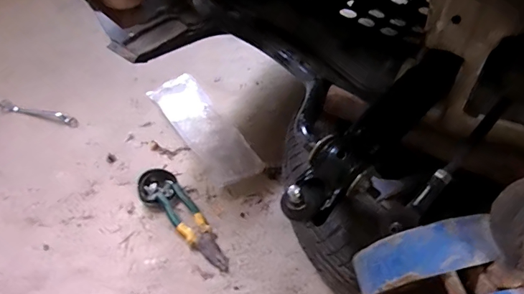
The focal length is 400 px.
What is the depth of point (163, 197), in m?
0.73
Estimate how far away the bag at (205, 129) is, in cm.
92.8
